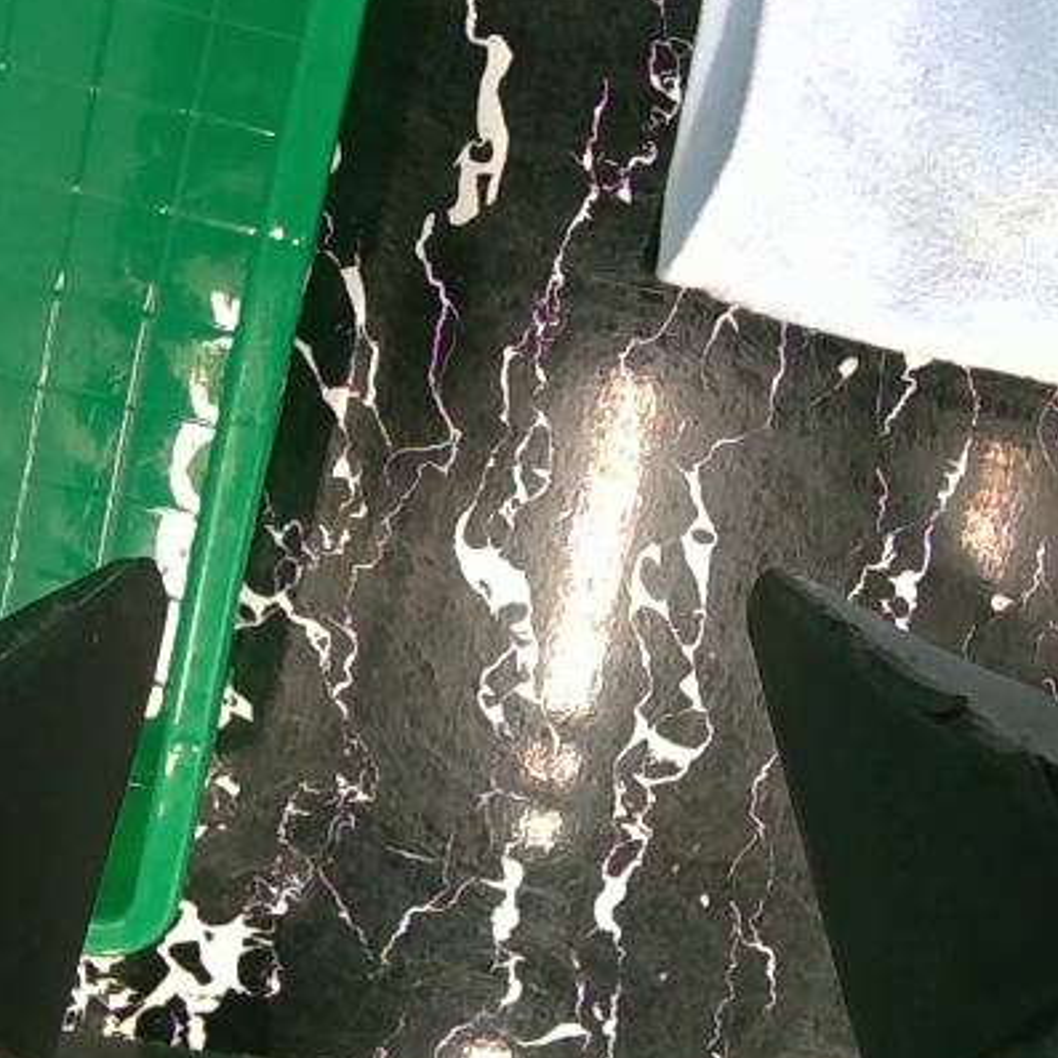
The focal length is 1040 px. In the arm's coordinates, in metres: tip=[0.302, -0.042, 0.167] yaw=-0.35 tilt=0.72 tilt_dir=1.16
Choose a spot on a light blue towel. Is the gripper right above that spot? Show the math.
Light blue towel: pixel (1003, 105)
Where the gripper would land: (434, 447)
Error right in the picture ≈ 0.156 m
Error up in the picture ≈ 0.097 m
Picture right, in the arm's axes = (cos(yaw), sin(yaw)) = (cos(-0.35), sin(-0.35)) = (0.939, -0.343)
Picture up, in the arm's axes = (-sin(yaw), cos(yaw)) = (0.343, 0.939)
Move = error right · picture right + error up · picture up = 0.156 · (0.939, -0.343) + 0.097 · (0.343, 0.939) = (0.180, 0.038) m
Goal = tip + move = (0.302, -0.042) + (0.180, 0.038) = (0.482, -0.004) m
Length of the move = √(0.180² + 0.038²) = 0.184 m
Lined up (within 0.02 m)? 0.184 ≥ 0.02, so no
